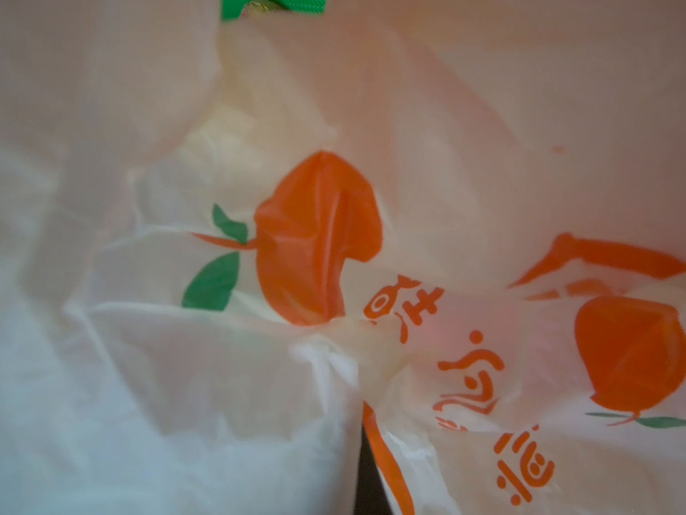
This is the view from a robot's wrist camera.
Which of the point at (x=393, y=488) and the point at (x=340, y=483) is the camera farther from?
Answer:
point at (x=393, y=488)
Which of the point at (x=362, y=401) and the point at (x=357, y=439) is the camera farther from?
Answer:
point at (x=362, y=401)
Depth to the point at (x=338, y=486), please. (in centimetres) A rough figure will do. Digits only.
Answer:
7
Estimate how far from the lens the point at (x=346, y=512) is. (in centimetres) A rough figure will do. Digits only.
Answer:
6
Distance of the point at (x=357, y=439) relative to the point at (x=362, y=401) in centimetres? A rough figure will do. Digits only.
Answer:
4
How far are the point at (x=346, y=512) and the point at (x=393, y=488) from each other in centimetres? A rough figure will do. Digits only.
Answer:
8
